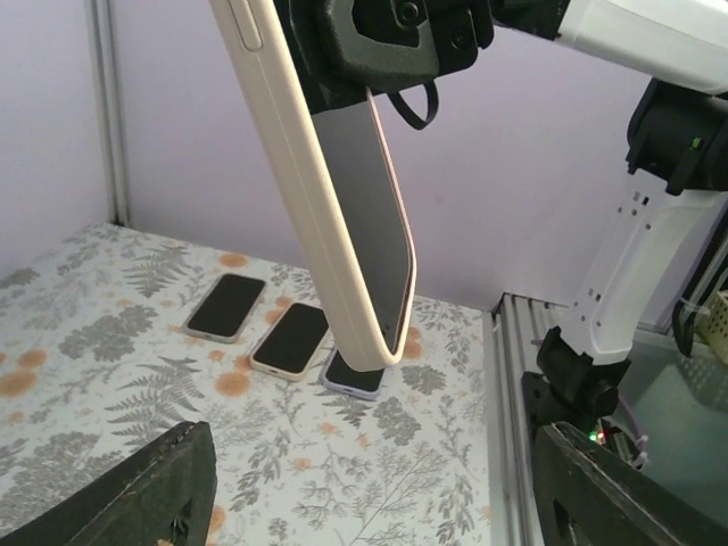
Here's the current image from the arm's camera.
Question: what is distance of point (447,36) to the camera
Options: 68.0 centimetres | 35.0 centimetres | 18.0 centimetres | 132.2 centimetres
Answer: 18.0 centimetres

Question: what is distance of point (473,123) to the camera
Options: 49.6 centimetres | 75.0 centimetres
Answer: 75.0 centimetres

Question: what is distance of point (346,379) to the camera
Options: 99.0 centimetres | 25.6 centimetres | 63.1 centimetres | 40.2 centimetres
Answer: 63.1 centimetres

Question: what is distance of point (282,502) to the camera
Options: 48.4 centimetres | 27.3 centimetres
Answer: 48.4 centimetres

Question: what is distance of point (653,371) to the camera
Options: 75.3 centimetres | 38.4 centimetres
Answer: 75.3 centimetres

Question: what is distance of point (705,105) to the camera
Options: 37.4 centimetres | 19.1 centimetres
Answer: 37.4 centimetres

